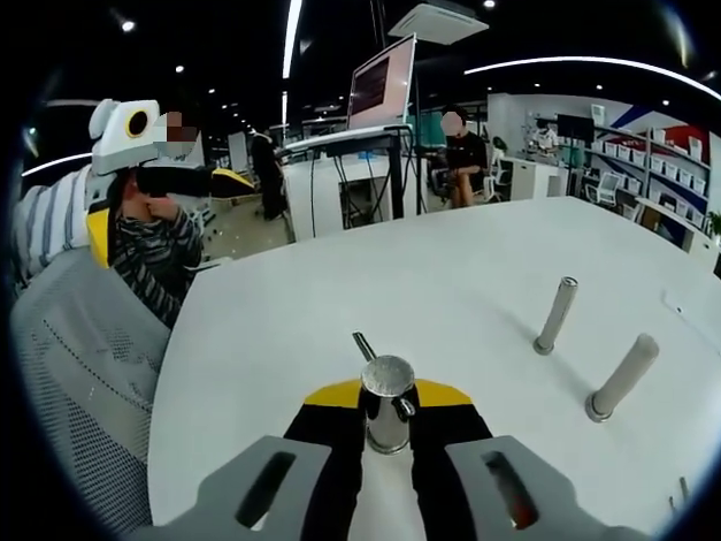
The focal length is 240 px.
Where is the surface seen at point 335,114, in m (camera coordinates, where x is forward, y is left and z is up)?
(4.457, 0.592, 3.349)

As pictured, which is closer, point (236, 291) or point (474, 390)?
point (474, 390)

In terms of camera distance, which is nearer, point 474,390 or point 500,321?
point 474,390

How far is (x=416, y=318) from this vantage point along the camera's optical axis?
20.5 cm

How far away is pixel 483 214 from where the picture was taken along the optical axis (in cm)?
44.7

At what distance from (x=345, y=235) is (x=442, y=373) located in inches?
11.49

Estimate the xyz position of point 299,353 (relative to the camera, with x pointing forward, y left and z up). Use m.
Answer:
(0.181, 0.049, -0.066)

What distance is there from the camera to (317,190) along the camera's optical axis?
1.765 metres

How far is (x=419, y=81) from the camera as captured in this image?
1.293 metres

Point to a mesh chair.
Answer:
(85,395)

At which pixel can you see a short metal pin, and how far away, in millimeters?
(385, 402), 80 millimeters

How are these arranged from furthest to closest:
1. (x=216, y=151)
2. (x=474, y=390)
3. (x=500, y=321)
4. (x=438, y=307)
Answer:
(x=216, y=151), (x=438, y=307), (x=500, y=321), (x=474, y=390)

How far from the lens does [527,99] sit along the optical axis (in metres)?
3.341

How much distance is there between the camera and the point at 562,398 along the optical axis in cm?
10.4

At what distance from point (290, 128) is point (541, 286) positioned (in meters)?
5.348

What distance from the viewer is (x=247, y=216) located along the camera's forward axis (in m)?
3.750

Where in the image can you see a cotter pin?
[363,344]

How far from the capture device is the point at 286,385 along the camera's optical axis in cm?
15.5

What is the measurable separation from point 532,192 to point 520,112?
310.7 centimetres

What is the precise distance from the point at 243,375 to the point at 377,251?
0.760ft
